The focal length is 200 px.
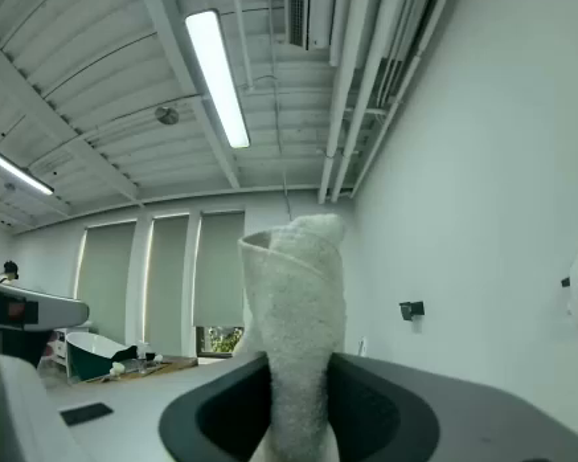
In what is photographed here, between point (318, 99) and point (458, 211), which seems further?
point (318, 99)

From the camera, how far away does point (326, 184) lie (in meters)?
2.42

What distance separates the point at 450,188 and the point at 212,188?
2.76 meters

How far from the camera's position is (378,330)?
6.245 feet

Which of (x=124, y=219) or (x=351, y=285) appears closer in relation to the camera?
(x=351, y=285)

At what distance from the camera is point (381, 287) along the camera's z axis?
1.90 meters

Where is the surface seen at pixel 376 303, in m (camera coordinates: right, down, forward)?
(0.982, 0.812, 2.022)

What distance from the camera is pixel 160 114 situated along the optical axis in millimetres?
1336

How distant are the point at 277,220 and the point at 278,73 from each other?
1.79 m

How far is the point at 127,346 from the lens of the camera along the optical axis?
7.120 feet

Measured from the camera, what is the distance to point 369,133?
2.10 metres

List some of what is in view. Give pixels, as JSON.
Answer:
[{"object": "cloth", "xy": [298, 317]}]

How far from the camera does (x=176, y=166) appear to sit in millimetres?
2500

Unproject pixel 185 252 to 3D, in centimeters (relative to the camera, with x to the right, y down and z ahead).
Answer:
(-147.6, 28.5, 267.4)

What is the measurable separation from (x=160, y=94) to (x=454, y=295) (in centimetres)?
277.7

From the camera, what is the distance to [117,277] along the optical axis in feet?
8.49

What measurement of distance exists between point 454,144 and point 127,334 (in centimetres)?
406.9

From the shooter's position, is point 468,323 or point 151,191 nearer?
point 468,323
